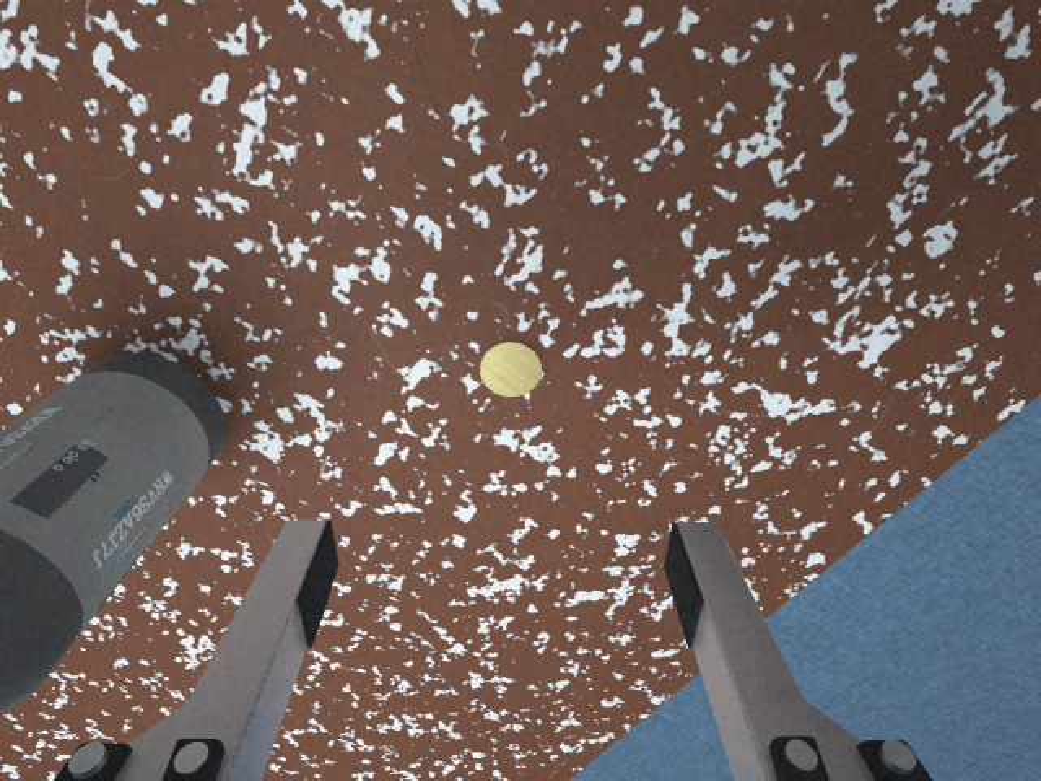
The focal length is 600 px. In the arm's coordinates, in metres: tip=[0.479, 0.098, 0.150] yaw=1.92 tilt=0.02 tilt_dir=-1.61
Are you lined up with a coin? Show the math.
Coin: at (511, 368)
Going straight down, the gripper lands at: (510, 375)
Gap right in the picture ≈ 0.000 m
Gap up in the picture ≈ 0.003 m
Picture right, in the arm's axes = (cos(yaw), sin(yaw)) = (cos(1.92), sin(1.92)) = (-0.342, 0.940)
Picture up, in the arm's axes = (-sin(yaw), cos(yaw)) = (-0.940, -0.342)
Move = gap right * picture right + gap up * picture up = 0.000 * (-0.342, 0.940) + 0.003 * (-0.940, -0.342) = (-0.003, -0.001) m
New position = tip + move = (0.479, 0.098) + (-0.003, -0.001) = (0.476, 0.097) m
Length of the move = sqrt((-0.003)^2 + (-0.001)^2) = 0.003 m
Lined up (within 0.02 m)? 0.003 < 0.02, so yes
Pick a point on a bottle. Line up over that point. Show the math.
Bottle: at (91, 498)
Going straight down, the gripper lands at: (510, 375)
Gap right in the picture ≈ -0.113 m
Gap up in the picture ≈ -0.008 m
Picture right, in the arm's axes = (cos(yaw), sin(yaw)) = (cos(1.92), sin(1.92)) = (-0.342, 0.940)
Picture up, in the arm's axes = (-sin(yaw), cos(yaw)) = (-0.940, -0.342)
Move = gap right * picture right + gap up * picture up = -0.113 * (-0.342, 0.940) + (-0.008) * (-0.940, -0.342) = (0.046, -0.103) m
New position = tip + move = (0.479, 0.098) + (0.046, -0.103) = (0.525, -0.005) m
Length of the move = sqrt(0.046^2 + (-0.103)^2) = 0.113 m
Lined up before the move (within 0.02 m)? 0.113 >= 0.02, so no
